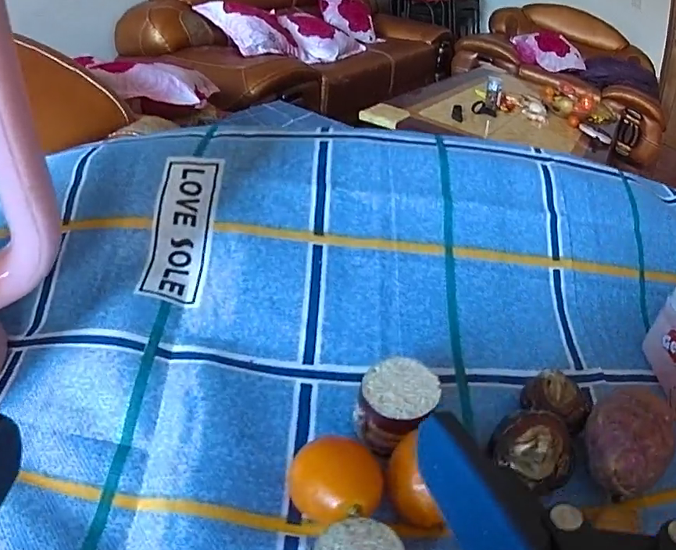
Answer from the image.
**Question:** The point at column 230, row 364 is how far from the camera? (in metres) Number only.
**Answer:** 0.22

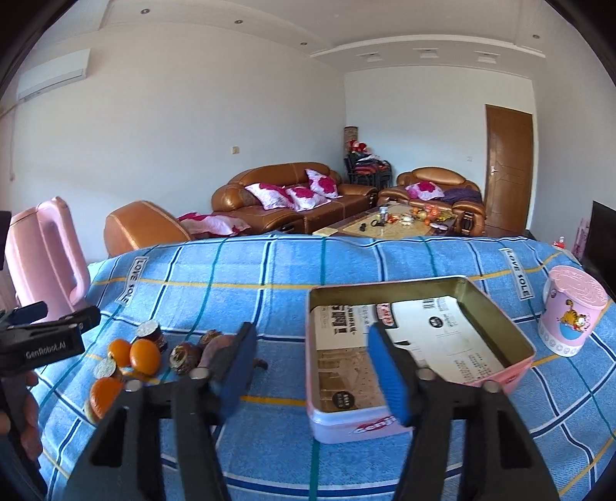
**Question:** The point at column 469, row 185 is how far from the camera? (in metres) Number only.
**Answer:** 2.81

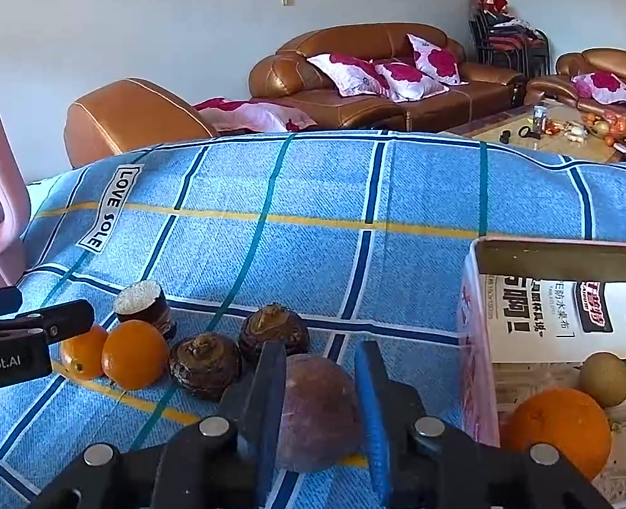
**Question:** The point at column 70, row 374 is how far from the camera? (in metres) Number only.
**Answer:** 0.20

